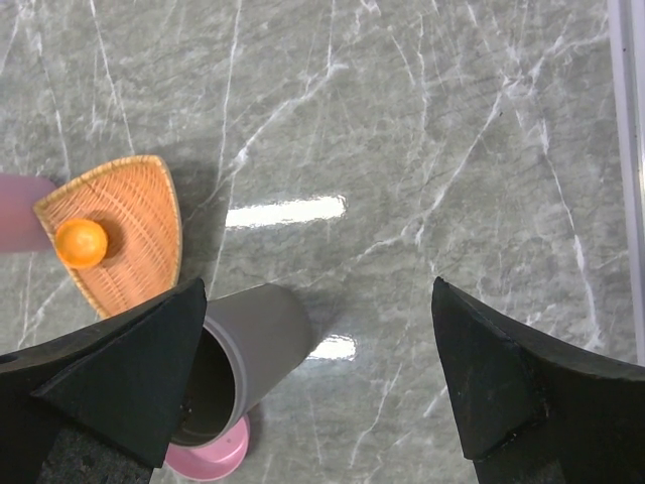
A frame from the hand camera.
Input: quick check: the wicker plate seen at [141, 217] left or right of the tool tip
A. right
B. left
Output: B
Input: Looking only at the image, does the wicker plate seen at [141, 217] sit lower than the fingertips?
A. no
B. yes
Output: A
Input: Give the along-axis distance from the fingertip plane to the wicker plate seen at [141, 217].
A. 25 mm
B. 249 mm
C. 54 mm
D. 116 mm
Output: B
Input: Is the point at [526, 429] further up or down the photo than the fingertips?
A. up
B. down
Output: B
